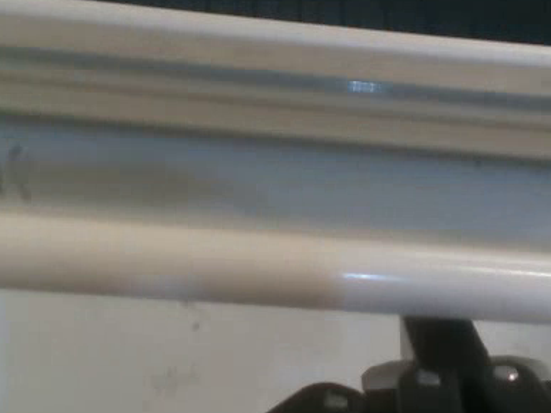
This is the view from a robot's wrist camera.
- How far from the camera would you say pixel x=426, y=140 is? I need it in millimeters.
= 437
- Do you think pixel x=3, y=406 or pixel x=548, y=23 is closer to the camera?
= pixel x=3, y=406
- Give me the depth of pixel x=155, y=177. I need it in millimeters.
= 422
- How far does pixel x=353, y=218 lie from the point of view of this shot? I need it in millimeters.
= 424
